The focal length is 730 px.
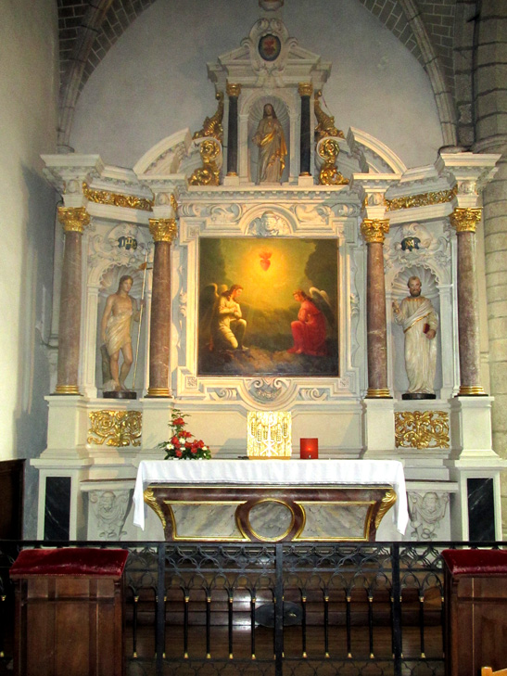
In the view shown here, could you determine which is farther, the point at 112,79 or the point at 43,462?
the point at 112,79

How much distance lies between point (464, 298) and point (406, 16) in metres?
4.21

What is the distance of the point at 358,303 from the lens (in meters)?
9.28

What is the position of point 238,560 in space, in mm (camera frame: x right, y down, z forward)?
(-98, 1476, 4828)

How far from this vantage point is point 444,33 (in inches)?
392

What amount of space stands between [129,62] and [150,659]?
8.08 metres

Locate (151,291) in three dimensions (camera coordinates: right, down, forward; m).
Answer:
(-1.30, -0.59, 9.27)

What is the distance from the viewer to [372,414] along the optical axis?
28.3 feet

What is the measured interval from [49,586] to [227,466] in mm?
2737

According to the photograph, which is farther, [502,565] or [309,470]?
[309,470]

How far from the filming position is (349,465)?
7.21 meters

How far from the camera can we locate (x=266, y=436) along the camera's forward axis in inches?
317

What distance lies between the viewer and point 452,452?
28.1 ft

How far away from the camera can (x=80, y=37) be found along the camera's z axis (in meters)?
9.96

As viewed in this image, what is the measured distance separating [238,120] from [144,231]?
1.95m

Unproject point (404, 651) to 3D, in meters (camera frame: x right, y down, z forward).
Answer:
(1.13, 2.34, 5.45)

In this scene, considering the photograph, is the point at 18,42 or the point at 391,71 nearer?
the point at 18,42

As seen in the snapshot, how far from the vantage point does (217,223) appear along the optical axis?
9.48m

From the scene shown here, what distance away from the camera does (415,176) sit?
8992 mm

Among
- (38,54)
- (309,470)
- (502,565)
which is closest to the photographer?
(502,565)

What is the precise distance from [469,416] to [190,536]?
11.2 feet

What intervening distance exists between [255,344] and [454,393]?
2.50 metres

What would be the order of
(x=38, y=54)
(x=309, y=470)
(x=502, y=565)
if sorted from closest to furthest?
(x=502, y=565), (x=309, y=470), (x=38, y=54)
